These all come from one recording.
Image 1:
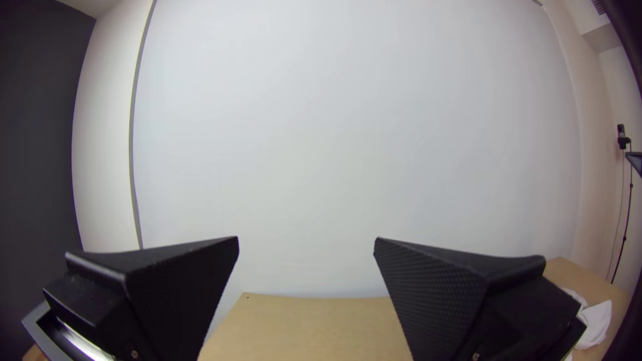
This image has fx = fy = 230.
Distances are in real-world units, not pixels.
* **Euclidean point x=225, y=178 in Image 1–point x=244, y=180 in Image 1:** 0.057 m.
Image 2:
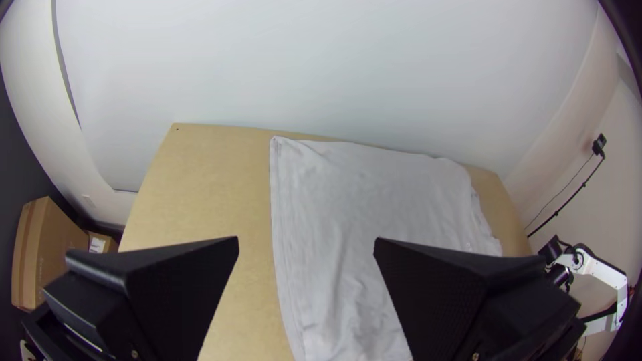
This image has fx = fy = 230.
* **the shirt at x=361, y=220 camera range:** 0.466 m.
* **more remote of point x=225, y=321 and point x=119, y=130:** Point x=119, y=130.
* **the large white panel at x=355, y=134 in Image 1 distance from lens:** 0.550 m.
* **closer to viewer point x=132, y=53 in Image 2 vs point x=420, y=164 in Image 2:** Point x=132, y=53 in Image 2.
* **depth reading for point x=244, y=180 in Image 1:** 0.588 m.
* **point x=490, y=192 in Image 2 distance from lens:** 0.660 m.
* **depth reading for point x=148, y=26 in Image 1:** 0.598 m.
